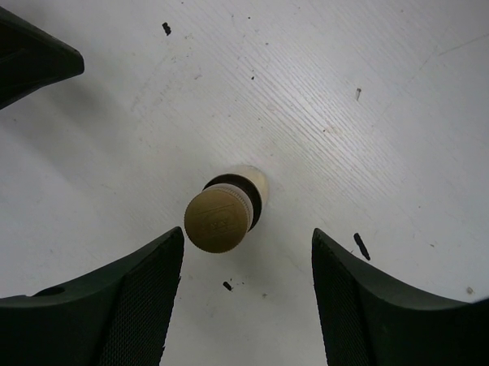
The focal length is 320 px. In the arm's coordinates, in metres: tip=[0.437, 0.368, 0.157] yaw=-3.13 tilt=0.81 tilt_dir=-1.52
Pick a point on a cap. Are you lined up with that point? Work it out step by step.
Cap: at (217, 217)
Where the gripper would land if it went straight down: (246, 234)
Error right in the image ~ -0.011 m
Error up in the image ~ 0.010 m
Image right, in the arm's axes = (cos(yaw), sin(yaw)) = (cos(-3.13), sin(-3.13)) = (-1.000, -0.012)
Image up, in the arm's axes = (-sin(yaw), cos(yaw)) = (0.012, -1.000)
Move = error right * image right + error up * image up = -0.011 * (-1.000, -0.012) + 0.010 * (0.012, -1.000) = (0.011, -0.010) m
Goal = tip + move = (0.437, 0.368) + (0.011, -0.010) = (0.448, 0.358) m
Distance to move = sqrt(0.011**2 + (-0.010)**2) = 0.015 m
Lined up (within 0.02 m)? 0.015 < 0.02, so yes
